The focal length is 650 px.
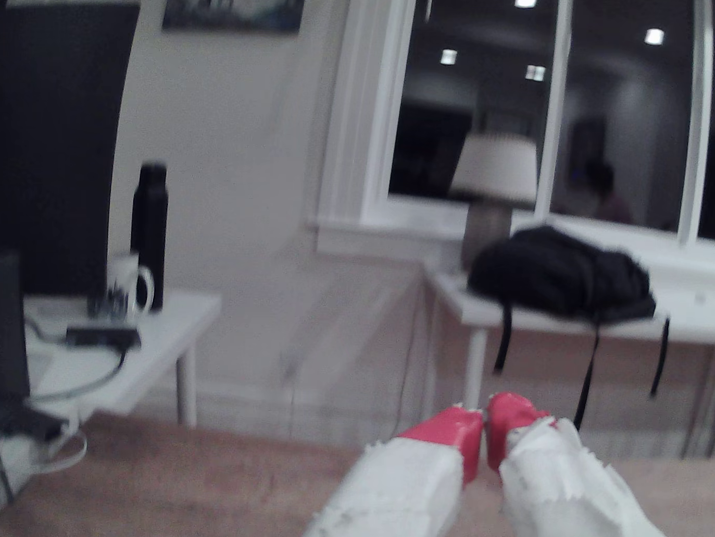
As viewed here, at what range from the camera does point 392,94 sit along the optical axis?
1.479 meters

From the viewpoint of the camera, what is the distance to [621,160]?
1.560m

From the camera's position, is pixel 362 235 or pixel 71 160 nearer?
pixel 71 160

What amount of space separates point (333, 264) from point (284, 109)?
0.398m

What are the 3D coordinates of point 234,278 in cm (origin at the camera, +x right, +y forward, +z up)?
(-31.2, 159.2, -2.3)

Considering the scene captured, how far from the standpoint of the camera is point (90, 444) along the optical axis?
44.6 centimetres

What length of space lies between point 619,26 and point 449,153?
1.968 ft

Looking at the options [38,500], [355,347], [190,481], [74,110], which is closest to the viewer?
[38,500]

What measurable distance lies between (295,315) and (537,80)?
2.805 feet

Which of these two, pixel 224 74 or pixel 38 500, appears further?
pixel 224 74

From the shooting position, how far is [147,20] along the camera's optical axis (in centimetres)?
147.5

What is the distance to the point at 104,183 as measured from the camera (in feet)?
1.894

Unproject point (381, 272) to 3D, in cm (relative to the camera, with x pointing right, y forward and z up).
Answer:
(5.9, 156.5, -1.1)

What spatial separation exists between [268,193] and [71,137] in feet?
3.251

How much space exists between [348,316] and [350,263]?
0.134m

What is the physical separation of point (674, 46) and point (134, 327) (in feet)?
5.067

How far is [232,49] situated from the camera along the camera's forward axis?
148.6cm

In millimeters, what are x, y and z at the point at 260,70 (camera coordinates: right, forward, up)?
(-247, 1493, 486)

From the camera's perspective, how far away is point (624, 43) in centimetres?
150.7

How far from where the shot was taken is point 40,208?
0.560m

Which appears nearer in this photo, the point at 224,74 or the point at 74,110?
the point at 74,110

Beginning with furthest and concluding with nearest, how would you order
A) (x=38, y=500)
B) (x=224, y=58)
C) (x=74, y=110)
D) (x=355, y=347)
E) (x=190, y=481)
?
(x=355, y=347)
(x=224, y=58)
(x=74, y=110)
(x=190, y=481)
(x=38, y=500)

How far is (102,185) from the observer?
0.577m
